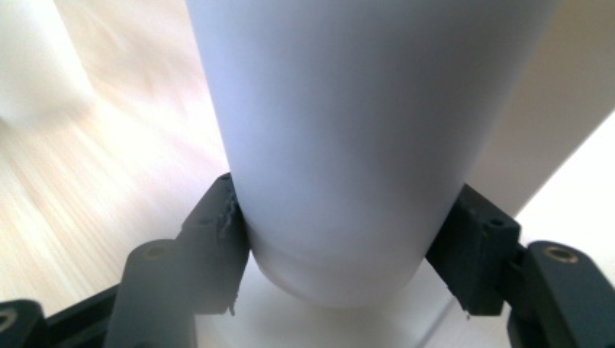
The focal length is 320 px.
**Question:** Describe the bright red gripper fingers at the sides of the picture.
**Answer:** The gripper fingers are black or dark grey, not bright red.

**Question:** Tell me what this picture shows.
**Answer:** A dark two-fingered gripper is around a smooth, pale, cup-like object above a light wood-grain surface, with another pale object partly visible at the upper left.

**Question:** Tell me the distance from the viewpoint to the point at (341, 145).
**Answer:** 48 mm

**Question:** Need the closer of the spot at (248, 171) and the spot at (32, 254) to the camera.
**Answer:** the spot at (248, 171)

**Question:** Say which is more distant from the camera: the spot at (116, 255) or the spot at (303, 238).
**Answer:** the spot at (116, 255)

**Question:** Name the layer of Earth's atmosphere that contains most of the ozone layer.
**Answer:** Most of the ozone layer is in the stratosphere.

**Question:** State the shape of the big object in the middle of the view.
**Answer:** It is tapered and rounded, narrowing toward the lower end in the picture.

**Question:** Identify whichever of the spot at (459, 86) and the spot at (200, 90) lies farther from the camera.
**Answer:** the spot at (200, 90)

